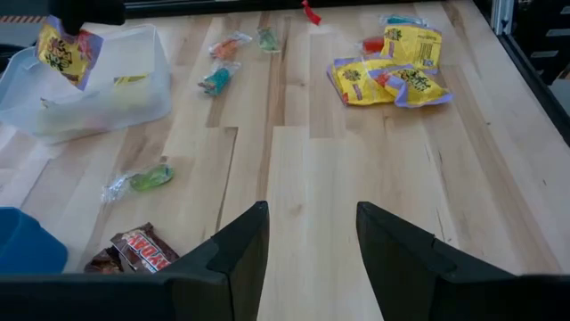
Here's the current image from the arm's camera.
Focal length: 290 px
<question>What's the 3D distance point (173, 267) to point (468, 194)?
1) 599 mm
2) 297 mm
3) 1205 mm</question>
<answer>2</answer>
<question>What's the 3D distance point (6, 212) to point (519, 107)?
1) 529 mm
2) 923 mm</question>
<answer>1</answer>
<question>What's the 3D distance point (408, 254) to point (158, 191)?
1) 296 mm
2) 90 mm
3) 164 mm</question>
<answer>1</answer>
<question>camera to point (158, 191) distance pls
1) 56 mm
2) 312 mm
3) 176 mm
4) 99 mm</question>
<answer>2</answer>
